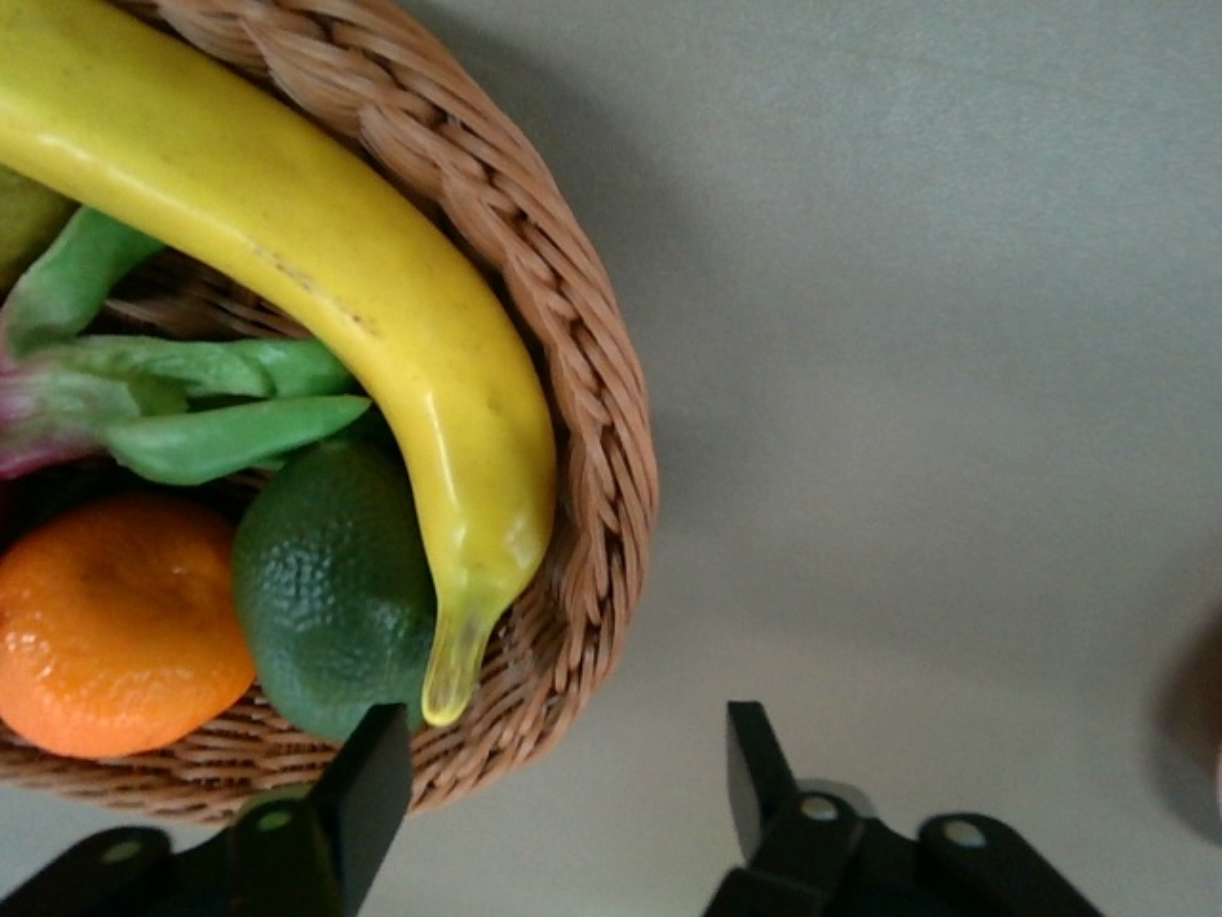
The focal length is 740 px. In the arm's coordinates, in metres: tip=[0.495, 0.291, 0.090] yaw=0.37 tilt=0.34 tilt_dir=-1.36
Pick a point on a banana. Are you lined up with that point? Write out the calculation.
Banana: at (128, 123)
Spot straight below the gripper: (577, 653)
Gap right in the picture ≈ -0.084 m
Gap up in the picture ≈ 0.123 m
Picture right, in the arm's axes = (cos(yaw), sin(yaw)) = (cos(0.37), sin(0.37)) = (0.932, 0.362)
Picture up, in the arm's axes = (-sin(yaw), cos(yaw)) = (-0.362, 0.932)
Move = gap right × picture right + gap up × picture up = -0.084 × (0.932, 0.362) + 0.123 × (-0.362, 0.932) = (-0.123, 0.084) m
Target = tip + move = (0.495, 0.291) + (-0.123, 0.084) = (0.372, 0.375) m
Distance to move = √((-0.123)² + 0.084²) = 0.149 m
Lined up (within 0.02 m)? 0.149 ≥ 0.02, so no
